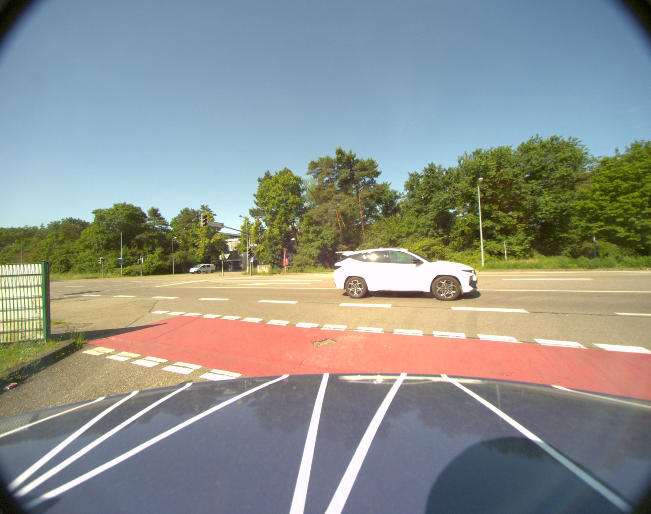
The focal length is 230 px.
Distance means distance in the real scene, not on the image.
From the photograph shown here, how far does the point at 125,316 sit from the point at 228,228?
62.7 feet

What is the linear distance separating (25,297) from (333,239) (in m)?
26.9

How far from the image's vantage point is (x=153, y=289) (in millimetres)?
14050

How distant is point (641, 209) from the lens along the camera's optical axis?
1650 centimetres

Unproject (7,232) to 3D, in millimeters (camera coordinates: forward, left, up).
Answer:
(71089, 99407, 8396)

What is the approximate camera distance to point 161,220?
5163 cm

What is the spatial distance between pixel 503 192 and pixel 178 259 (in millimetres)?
55496

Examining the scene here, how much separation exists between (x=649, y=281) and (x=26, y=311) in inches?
688

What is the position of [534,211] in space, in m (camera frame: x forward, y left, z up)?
(25.62, -23.28, 5.35)

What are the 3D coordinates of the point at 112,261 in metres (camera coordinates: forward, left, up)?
(43.23, 40.52, -0.35)

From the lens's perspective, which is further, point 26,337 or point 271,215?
point 271,215

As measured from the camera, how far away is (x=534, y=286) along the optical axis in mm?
8169

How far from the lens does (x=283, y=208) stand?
105ft

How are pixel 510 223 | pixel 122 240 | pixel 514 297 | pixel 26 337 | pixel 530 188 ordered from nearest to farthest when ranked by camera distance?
pixel 26 337 < pixel 514 297 < pixel 530 188 < pixel 510 223 < pixel 122 240

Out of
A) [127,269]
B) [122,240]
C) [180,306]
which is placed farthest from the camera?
[122,240]

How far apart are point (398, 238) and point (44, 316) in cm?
2826

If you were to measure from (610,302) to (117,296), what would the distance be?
741 inches

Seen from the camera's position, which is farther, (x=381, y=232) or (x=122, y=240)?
(x=122, y=240)

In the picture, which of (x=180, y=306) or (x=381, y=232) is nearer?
(x=180, y=306)

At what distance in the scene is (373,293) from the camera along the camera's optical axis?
27.4 ft

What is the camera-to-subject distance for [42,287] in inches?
166

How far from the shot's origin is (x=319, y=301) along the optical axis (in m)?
8.18

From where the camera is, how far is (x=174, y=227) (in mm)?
62967
